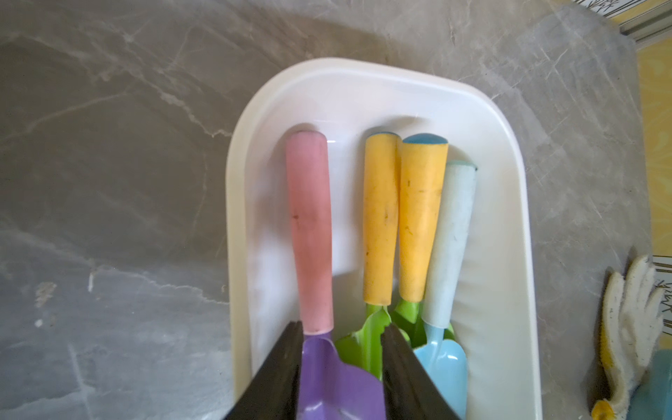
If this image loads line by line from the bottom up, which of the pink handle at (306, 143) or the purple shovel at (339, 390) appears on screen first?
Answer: the purple shovel
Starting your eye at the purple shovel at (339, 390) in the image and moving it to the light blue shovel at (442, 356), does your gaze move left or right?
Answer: right
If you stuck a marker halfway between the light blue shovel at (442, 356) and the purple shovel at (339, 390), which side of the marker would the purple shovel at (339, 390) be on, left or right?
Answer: left
